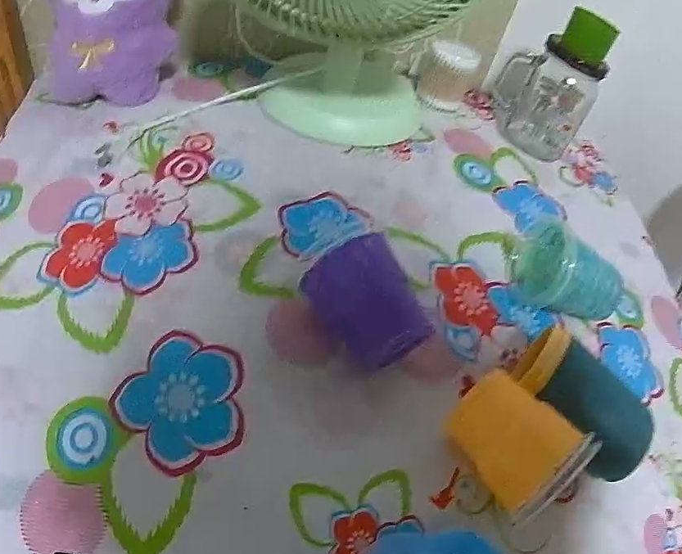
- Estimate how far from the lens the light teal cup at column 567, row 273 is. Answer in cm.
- 35.2 cm.
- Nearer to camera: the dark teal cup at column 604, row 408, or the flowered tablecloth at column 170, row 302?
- The dark teal cup.
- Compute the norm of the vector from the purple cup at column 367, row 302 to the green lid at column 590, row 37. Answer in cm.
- 39.5 cm.
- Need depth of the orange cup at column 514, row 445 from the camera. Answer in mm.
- 263 mm.
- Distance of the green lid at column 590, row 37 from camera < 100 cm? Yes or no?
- Yes.
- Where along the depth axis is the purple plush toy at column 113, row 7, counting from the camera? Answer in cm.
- 40.3 cm.
